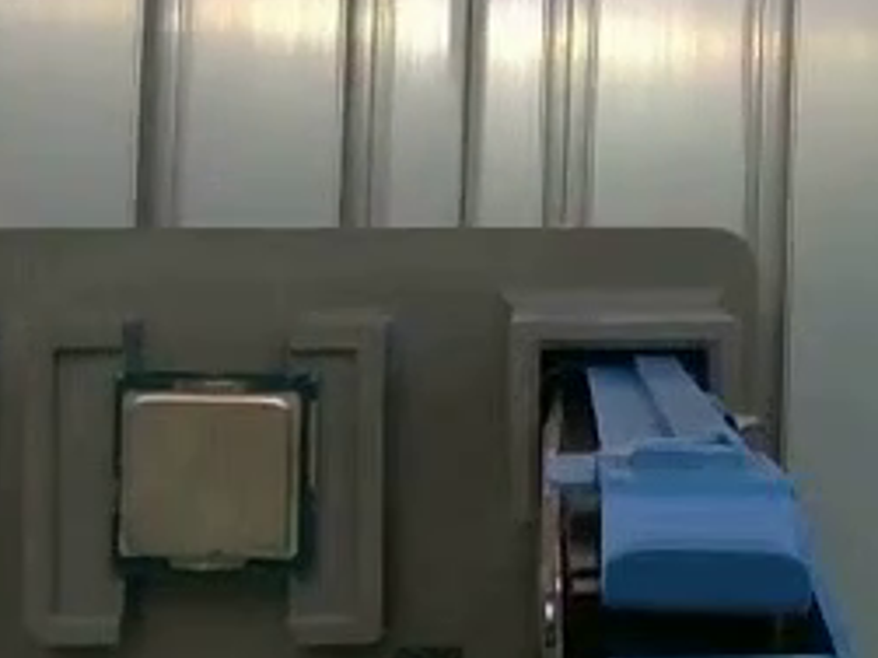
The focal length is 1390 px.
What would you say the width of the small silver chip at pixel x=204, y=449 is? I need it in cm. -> approx. 3.3 cm
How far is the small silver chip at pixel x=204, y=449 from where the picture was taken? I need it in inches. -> approx. 9.8 in
